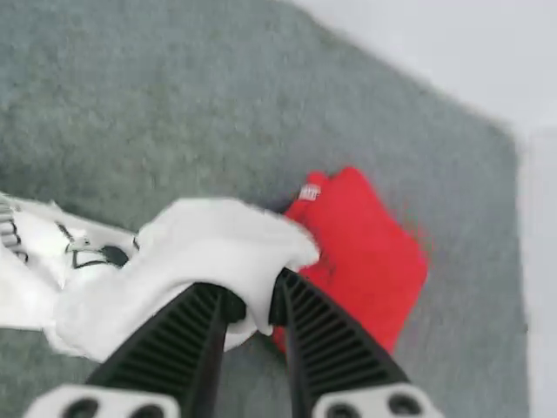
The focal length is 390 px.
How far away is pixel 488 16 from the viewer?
456 mm

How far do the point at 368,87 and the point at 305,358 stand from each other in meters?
0.47

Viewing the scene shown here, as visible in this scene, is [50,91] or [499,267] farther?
[499,267]

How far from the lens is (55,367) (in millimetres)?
272

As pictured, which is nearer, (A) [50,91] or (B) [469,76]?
(A) [50,91]

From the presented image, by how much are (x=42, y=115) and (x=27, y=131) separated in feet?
0.06

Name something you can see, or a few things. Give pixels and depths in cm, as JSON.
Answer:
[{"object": "red shirt", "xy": [360, 253], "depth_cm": 37.2}]

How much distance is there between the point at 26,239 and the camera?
257mm

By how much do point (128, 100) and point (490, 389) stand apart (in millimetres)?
489

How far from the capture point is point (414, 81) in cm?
55.1

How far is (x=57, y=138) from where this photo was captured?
0.32 metres

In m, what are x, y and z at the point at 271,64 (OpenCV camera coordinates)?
(-0.017, -0.164, 0.442)

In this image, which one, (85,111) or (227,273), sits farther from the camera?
(85,111)

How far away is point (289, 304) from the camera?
0.11m

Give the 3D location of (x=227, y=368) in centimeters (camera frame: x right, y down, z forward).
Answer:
(-4.9, 13.1, 32.4)

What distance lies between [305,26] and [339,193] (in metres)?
0.24

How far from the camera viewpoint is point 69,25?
34.9 centimetres

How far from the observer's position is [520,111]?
586 millimetres
